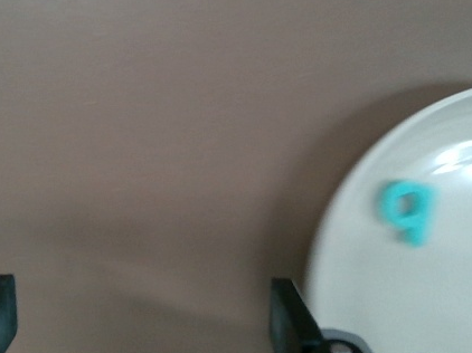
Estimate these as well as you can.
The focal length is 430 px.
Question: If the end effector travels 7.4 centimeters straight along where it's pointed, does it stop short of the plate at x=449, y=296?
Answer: No

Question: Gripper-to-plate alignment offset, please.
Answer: 15.4 centimeters right, 3.3 centimeters down

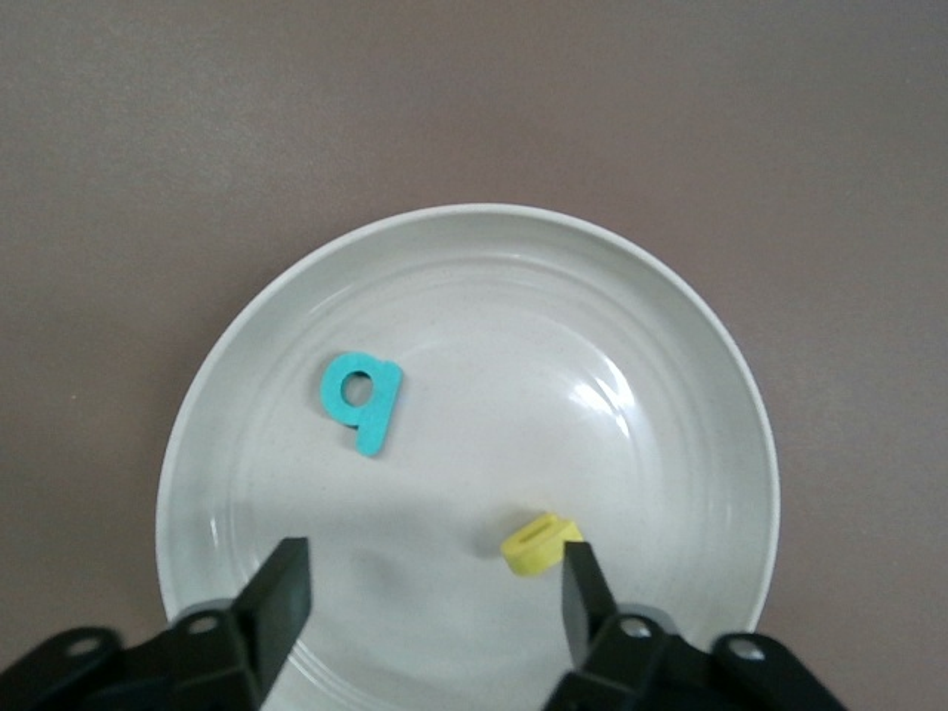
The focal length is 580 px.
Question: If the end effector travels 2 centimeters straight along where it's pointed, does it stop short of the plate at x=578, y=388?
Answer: Yes

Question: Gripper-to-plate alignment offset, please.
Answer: 4.7 centimeters right, 4.4 centimeters up

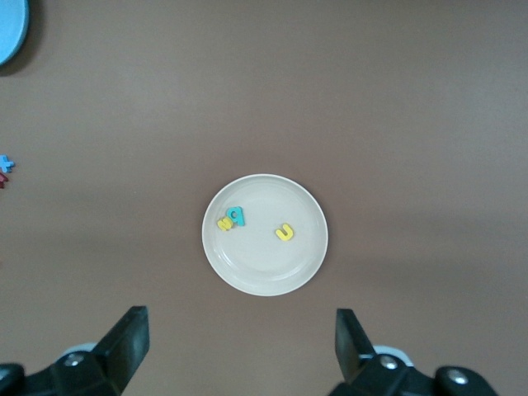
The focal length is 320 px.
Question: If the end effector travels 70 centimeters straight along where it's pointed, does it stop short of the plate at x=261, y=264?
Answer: No

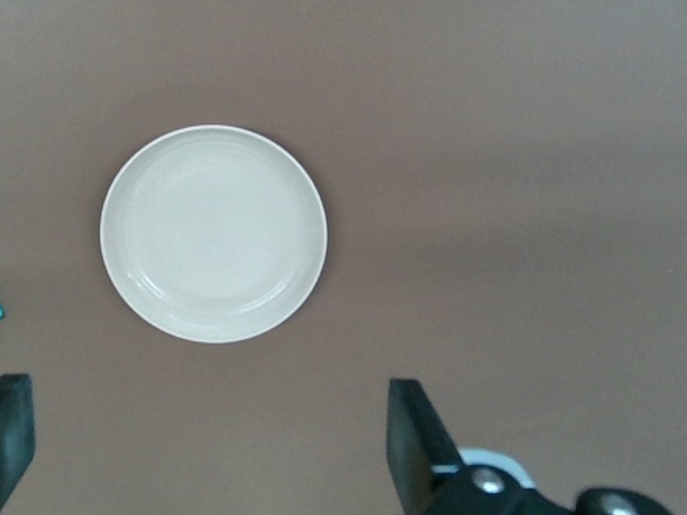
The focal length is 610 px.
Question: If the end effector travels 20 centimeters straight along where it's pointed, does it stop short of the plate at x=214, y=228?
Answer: Yes

